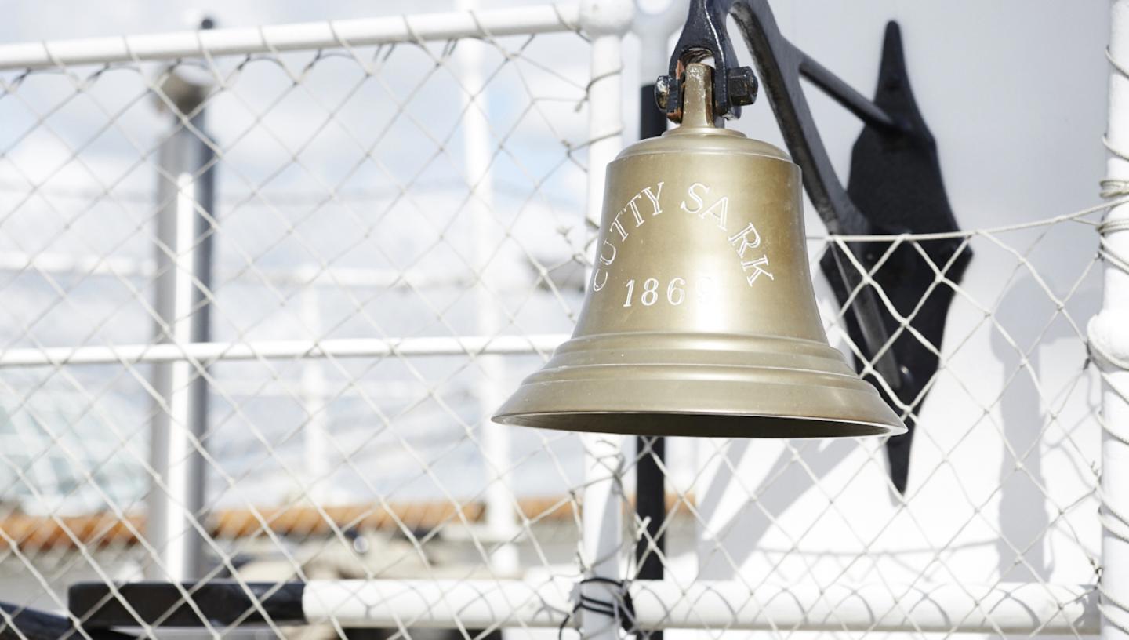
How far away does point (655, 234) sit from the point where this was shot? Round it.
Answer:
1.5 m
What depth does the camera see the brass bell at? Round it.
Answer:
1.5 m
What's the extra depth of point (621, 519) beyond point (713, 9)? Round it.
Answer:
0.6 m
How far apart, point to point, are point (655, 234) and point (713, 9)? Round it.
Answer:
0.2 m
